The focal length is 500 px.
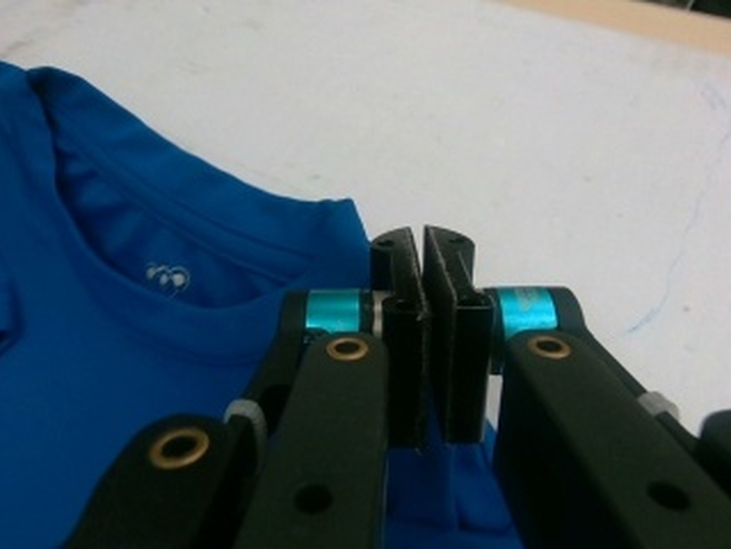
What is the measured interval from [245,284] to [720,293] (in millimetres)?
177

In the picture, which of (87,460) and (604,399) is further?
(87,460)

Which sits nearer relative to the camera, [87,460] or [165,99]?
[87,460]

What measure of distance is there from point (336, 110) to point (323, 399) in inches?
8.80

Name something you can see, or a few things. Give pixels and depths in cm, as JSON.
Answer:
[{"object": "collar", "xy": [170, 309], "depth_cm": 18.3}]

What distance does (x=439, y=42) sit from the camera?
0.291 m

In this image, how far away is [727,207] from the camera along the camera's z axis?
0.664ft

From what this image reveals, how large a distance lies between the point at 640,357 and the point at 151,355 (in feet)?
0.560

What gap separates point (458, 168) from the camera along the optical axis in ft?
0.749

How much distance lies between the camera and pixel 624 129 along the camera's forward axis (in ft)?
0.769

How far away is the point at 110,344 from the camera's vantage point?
7.17 inches

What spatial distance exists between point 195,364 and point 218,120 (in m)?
0.146

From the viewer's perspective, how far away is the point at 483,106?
0.831 feet

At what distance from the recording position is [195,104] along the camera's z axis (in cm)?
27.5

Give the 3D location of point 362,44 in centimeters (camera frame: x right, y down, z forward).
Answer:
(-0.2, -13.8, 29.7)

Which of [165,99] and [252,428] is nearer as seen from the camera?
[252,428]

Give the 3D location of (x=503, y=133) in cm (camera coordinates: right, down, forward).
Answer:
(6.7, -6.8, 24.0)

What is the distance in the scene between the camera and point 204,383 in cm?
17.1
